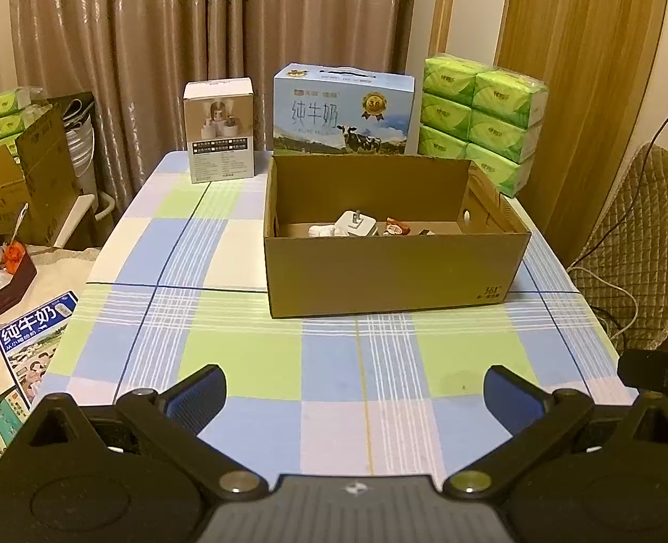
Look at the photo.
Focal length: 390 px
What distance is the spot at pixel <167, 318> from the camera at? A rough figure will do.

That's 50 cm.

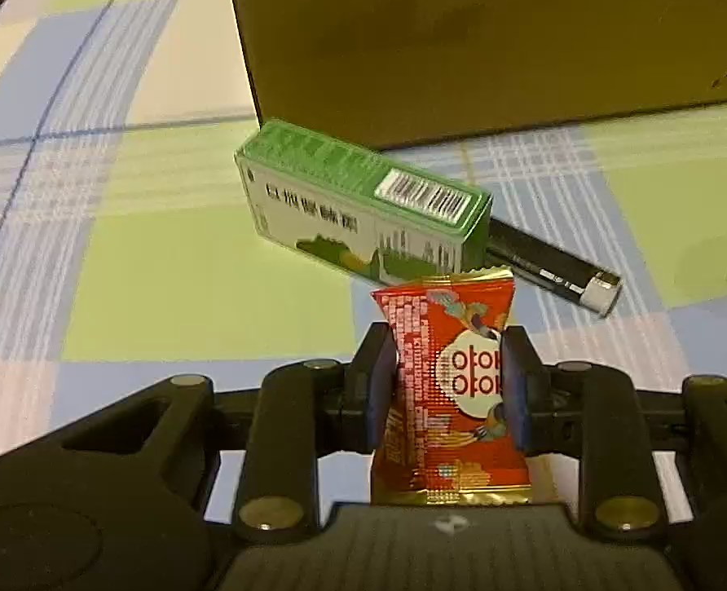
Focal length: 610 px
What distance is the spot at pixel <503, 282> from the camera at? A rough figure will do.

That's 16 cm.

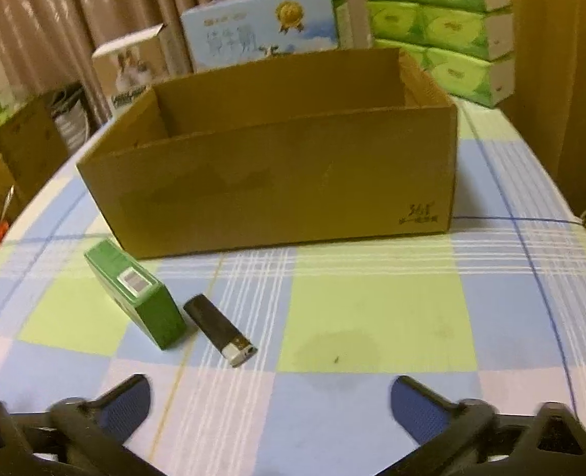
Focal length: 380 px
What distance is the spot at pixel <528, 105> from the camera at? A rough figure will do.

That's 68 cm.

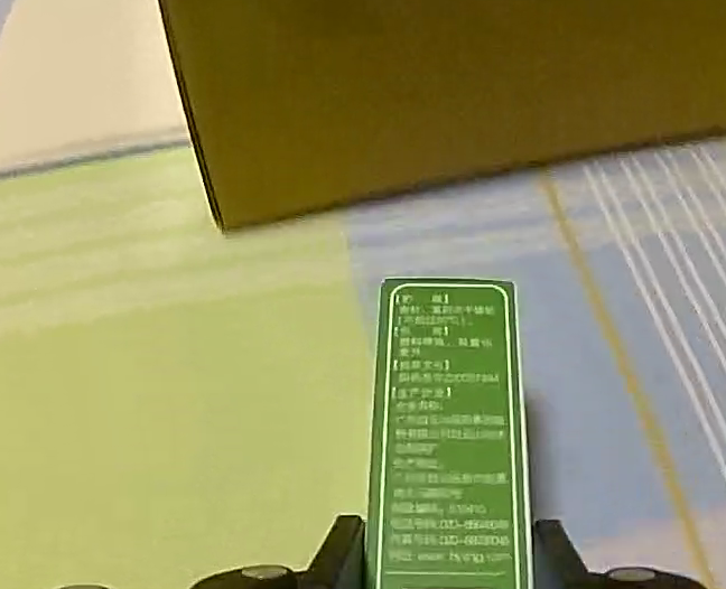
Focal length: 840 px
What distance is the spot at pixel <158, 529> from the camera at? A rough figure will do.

That's 21 cm.

